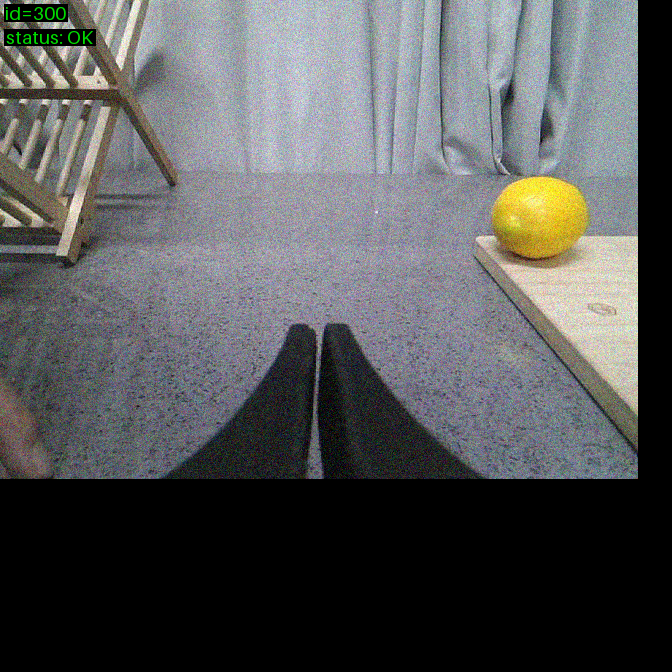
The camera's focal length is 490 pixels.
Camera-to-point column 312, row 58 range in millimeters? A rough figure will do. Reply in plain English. The z-distance from the camera to point column 312, row 58 is 720 mm.
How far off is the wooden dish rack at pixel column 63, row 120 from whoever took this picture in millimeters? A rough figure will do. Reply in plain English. The wooden dish rack at pixel column 63, row 120 appears at a camera distance of 505 mm.
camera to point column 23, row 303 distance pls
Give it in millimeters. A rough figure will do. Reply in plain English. The camera sees point column 23, row 303 at a depth of 361 mm.
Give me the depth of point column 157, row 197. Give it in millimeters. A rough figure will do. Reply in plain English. Along the camera's viewing axis, point column 157, row 197 is 625 mm out.
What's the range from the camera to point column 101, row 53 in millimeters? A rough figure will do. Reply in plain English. From the viewpoint of this photo, point column 101, row 53 is 449 mm away.
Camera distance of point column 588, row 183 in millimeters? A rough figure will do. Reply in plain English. The camera sees point column 588, row 183 at a depth of 718 mm.
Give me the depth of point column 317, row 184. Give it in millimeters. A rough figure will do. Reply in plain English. The image puts point column 317, row 184 at a depth of 698 mm.
